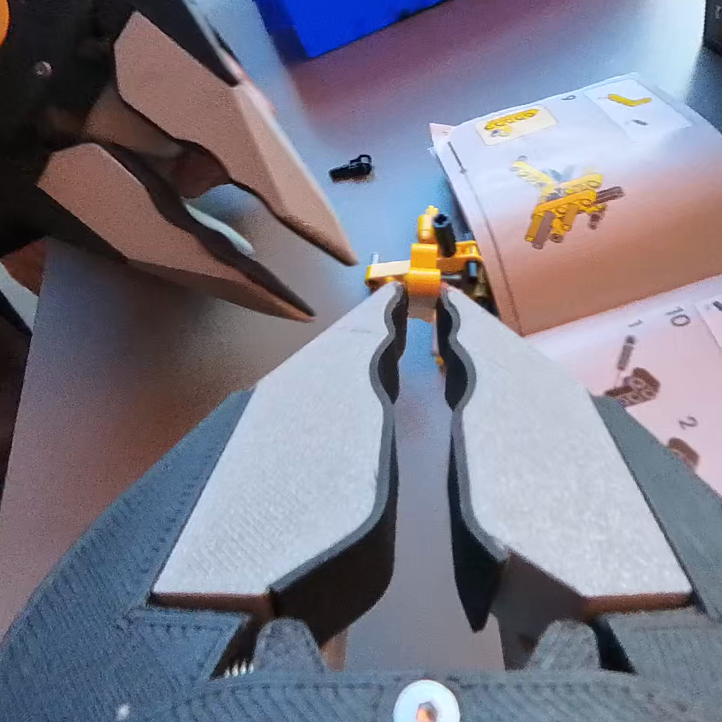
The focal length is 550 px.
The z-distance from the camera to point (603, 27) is 0.30 meters.
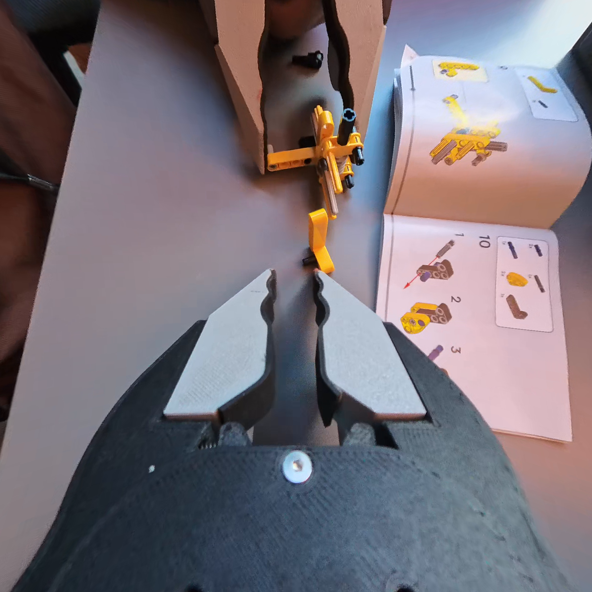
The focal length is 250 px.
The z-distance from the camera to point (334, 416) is 0.07 meters.
